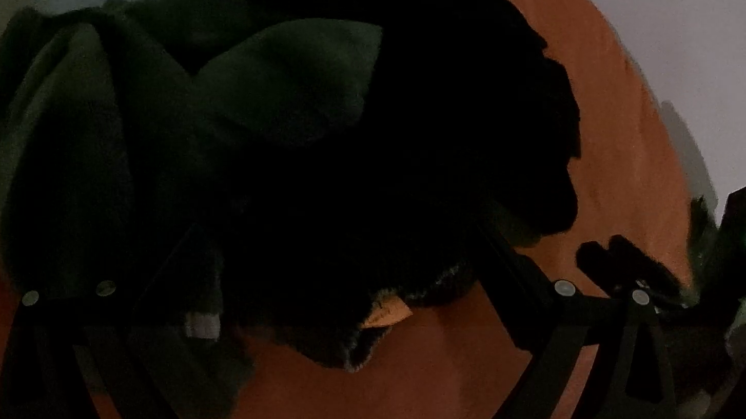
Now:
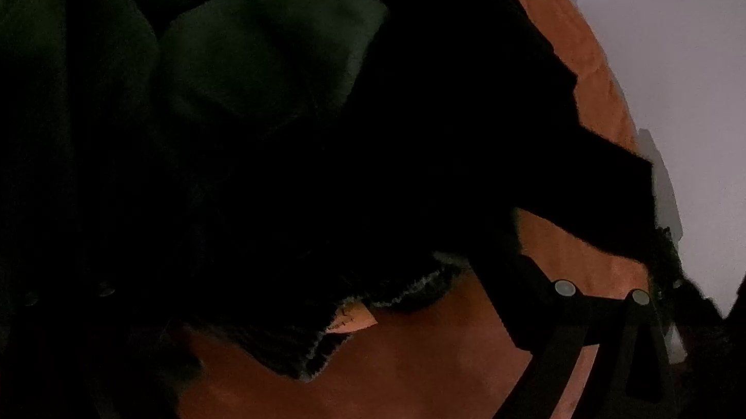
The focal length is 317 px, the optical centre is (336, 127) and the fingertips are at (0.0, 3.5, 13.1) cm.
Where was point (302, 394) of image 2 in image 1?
[349, 385]
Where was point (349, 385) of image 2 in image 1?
[392, 376]
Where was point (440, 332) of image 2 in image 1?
[476, 320]
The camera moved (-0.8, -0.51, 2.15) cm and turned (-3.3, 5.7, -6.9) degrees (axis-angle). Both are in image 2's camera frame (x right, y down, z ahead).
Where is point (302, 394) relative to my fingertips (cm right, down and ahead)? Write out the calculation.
In image 1: (349, 385)
Lens distortion: too large to triangulate
Estimated depth ≈ 14.2 cm
Right of the camera ≈ -2.1 cm
Down from the camera ≈ 16.4 cm
Offset = (right, down, depth) − fingertips = (-2.1, 16.4, 14.2) − (0.0, 3.5, 13.1) = (-2.1, 12.9, 1.1) cm
Would closing now pinch that exact spot? no
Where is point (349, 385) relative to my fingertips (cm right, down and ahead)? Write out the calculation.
In image 1: (392, 376)
Lens distortion: too large to triangulate
Estimated depth ≈ 15.6 cm
Right of the camera ≈ 0.8 cm
Down from the camera ≈ 16.9 cm
Offset = (right, down, depth) − fingertips = (0.8, 16.9, 15.6) − (0.0, 3.5, 13.1) = (0.8, 13.4, 2.5) cm
Would closing now pinch that exact spot? no
